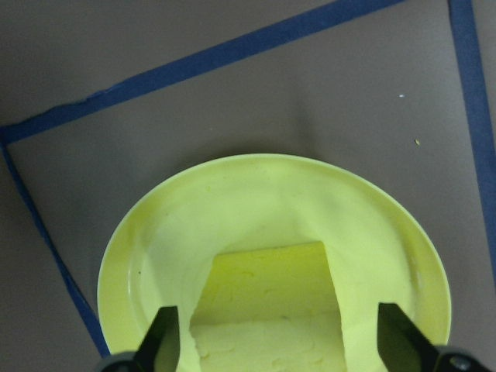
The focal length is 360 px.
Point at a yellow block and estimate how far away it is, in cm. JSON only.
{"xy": [271, 287], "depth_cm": 16.7}
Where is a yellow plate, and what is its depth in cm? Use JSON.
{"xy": [147, 232], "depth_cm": 20.0}
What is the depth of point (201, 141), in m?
0.191
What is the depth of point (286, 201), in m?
0.191
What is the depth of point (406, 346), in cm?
11.9
